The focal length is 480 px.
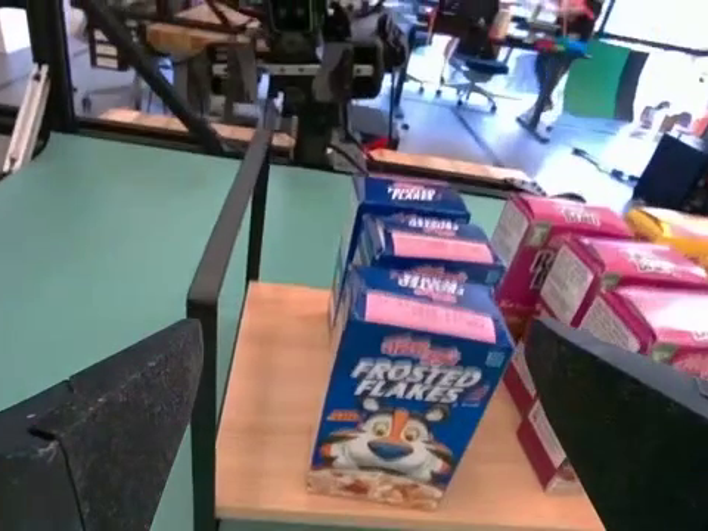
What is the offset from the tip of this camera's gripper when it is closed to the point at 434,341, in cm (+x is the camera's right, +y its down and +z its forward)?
(2.7, 1.3, 8.9)

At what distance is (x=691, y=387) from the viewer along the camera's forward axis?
7.4cm

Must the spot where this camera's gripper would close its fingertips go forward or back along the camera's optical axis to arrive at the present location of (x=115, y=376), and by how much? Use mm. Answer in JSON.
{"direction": "back", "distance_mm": 36}

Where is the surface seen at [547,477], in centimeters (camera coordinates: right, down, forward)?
(11.0, 12.1, 27.7)

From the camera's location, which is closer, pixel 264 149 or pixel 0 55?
pixel 264 149

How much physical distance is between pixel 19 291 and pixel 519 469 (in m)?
0.413

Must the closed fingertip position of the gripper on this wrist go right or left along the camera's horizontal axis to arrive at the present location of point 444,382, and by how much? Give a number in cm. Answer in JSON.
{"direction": "right", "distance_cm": 3.4}

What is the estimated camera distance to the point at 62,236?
18.31 inches

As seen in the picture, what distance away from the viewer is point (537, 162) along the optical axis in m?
2.501

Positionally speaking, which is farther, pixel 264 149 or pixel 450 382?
pixel 264 149

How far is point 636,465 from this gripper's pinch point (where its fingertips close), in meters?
0.052

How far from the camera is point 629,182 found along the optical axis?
2.582 meters

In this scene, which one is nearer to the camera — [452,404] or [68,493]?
[68,493]

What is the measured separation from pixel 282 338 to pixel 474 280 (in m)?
0.150

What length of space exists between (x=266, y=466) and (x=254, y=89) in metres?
0.353

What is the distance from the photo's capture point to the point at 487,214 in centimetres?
63.1

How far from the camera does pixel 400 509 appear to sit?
0.843ft

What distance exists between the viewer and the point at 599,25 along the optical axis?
267.9 centimetres

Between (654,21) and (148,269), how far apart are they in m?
3.124

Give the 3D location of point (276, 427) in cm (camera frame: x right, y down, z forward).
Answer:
(-4.6, 9.5, 28.1)

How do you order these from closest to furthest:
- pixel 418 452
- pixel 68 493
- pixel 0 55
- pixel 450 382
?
pixel 68 493, pixel 450 382, pixel 418 452, pixel 0 55

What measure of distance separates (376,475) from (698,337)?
0.535ft

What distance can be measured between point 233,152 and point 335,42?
249 millimetres

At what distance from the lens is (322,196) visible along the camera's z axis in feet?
1.962

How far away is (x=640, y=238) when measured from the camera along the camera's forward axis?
31.4cm

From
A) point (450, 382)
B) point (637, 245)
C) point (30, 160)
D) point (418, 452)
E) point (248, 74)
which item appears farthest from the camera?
point (30, 160)

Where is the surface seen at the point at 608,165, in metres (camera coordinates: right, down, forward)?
(1.400, -0.550, 2.697)
